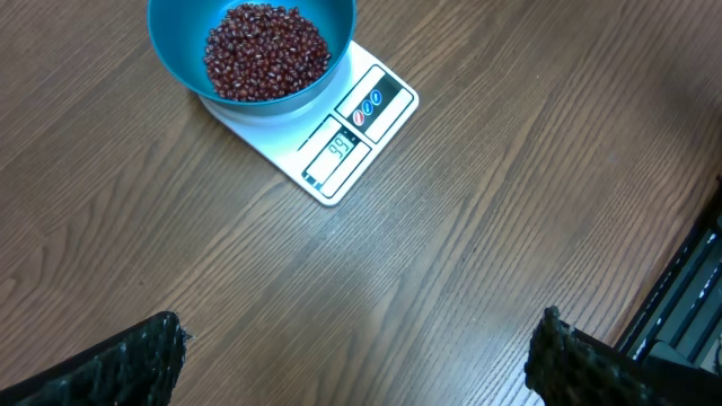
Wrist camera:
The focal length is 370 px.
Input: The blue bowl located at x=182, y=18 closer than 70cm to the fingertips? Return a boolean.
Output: true
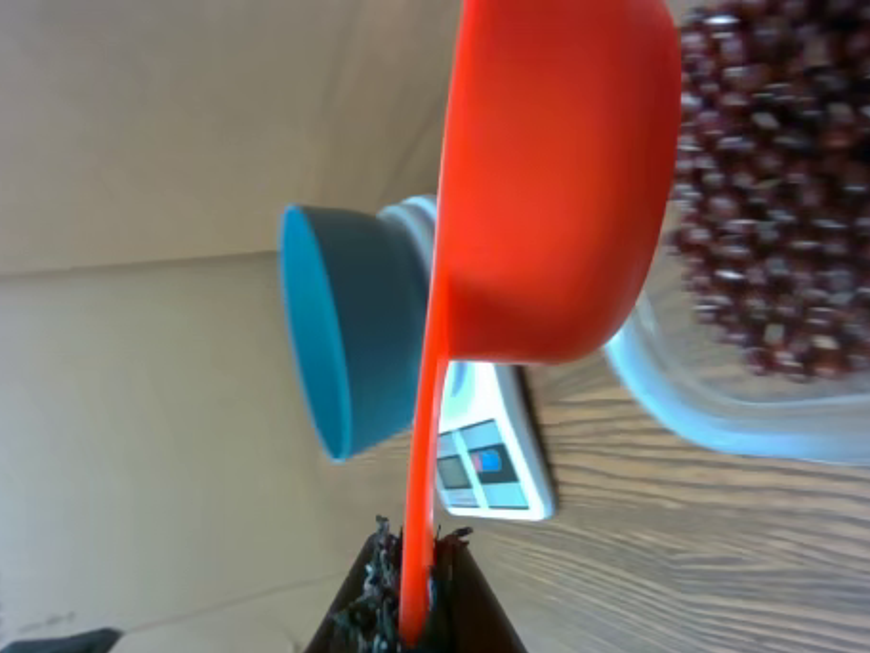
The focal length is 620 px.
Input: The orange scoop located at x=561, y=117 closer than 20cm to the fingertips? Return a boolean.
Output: true
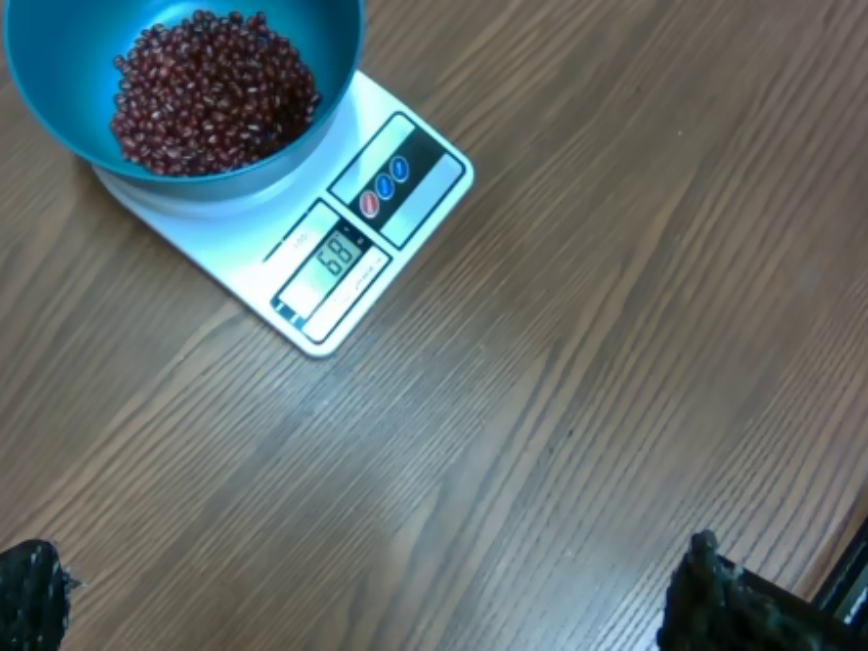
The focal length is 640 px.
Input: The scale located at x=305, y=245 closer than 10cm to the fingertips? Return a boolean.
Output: false
